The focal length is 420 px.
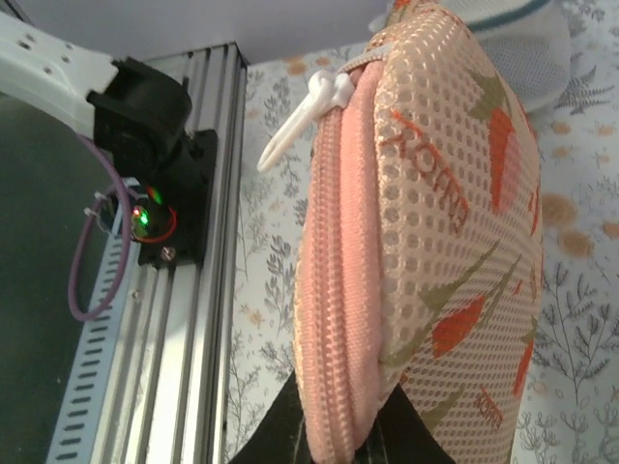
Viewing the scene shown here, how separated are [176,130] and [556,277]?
1.210 ft

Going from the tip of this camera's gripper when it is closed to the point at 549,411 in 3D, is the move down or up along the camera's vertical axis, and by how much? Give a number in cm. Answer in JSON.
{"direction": "down", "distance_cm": 9.7}

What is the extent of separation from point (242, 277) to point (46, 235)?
26.2 cm

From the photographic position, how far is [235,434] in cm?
33.4

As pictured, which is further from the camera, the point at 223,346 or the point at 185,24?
the point at 185,24

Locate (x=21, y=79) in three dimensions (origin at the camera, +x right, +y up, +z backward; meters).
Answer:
(-0.240, 0.127, -0.361)

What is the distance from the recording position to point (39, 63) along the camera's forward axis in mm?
354

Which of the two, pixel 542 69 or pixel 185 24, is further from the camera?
pixel 185 24

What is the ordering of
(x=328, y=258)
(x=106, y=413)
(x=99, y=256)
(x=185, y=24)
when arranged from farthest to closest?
(x=185, y=24), (x=99, y=256), (x=106, y=413), (x=328, y=258)

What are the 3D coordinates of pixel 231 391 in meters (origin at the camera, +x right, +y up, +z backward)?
(-0.066, -0.135, -0.355)

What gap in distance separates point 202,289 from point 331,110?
1.229ft

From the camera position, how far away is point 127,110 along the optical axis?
363mm

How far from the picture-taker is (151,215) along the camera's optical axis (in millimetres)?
458

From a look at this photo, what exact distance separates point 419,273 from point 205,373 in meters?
0.343

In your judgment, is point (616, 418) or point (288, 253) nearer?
point (616, 418)

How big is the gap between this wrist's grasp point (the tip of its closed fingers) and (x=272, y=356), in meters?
0.283

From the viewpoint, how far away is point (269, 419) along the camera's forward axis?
0.066 m

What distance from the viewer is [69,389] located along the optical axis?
38.4 centimetres

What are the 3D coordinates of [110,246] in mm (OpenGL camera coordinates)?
(-221, -17, -475)

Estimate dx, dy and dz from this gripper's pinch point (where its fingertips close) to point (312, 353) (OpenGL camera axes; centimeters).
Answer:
(-0.7, 1.9, 4.0)

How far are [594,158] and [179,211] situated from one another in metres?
0.442

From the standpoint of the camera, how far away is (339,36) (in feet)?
2.140

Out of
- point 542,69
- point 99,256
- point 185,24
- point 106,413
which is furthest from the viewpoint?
point 185,24

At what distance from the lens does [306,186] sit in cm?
47.1

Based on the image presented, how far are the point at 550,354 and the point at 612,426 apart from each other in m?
0.060

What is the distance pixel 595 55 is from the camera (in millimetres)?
494

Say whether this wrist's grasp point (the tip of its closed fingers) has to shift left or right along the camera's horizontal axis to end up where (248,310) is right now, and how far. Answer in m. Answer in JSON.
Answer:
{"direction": "left", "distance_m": 0.065}
